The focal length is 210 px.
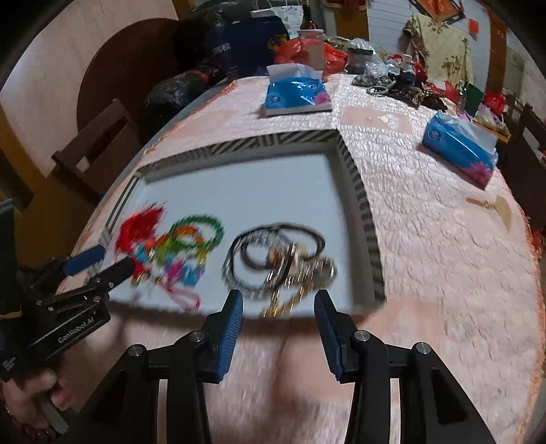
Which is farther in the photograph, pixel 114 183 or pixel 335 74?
pixel 335 74

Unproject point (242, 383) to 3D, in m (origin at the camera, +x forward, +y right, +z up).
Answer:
(0.143, -0.027, -0.116)

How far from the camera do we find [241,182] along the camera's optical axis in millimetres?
262

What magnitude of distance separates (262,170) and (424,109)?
0.45 meters

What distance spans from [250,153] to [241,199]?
0.264 ft

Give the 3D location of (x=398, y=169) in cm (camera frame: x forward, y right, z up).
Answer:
(23.5, 16.7, 9.8)

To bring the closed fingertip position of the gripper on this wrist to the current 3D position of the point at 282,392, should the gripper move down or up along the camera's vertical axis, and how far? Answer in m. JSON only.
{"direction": "down", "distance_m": 0.081}

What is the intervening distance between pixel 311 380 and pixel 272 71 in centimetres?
48.8

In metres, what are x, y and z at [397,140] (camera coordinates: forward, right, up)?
(0.271, 0.200, 0.165)

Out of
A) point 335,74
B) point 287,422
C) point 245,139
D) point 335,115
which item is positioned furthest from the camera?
point 335,74

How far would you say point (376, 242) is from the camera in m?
0.15

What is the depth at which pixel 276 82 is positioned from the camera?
13.08 inches

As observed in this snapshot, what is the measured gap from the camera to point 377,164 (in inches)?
9.62

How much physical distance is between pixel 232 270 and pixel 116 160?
80.5cm

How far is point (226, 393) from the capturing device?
139 mm

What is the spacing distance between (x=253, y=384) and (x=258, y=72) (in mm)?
857

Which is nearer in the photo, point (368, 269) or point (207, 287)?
point (368, 269)

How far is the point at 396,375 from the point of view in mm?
60

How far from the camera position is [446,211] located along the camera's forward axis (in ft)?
0.62

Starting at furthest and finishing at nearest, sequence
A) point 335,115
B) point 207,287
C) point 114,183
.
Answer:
point 114,183, point 335,115, point 207,287

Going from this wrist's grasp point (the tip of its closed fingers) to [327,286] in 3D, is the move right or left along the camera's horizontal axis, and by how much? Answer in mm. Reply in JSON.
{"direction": "right", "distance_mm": 45}

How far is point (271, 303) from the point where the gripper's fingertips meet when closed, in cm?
5.0

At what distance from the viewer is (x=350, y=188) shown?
0.21 metres

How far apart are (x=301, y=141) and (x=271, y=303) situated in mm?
210

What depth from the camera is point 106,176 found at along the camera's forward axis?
1.907 ft

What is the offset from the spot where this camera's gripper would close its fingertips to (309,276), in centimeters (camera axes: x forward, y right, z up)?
(5.2, 2.9, 0.7)

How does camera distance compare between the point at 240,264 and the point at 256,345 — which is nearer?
the point at 256,345
